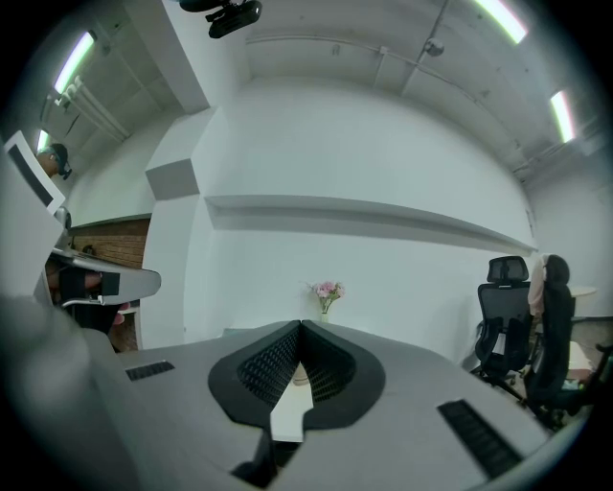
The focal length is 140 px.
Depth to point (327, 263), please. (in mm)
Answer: 792 mm
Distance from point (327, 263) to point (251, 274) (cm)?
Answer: 42.7 cm
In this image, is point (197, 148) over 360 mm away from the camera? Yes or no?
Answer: yes
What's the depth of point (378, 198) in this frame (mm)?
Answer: 696 mm
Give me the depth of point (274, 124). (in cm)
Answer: 76.1 cm
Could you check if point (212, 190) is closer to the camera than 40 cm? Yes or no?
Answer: no
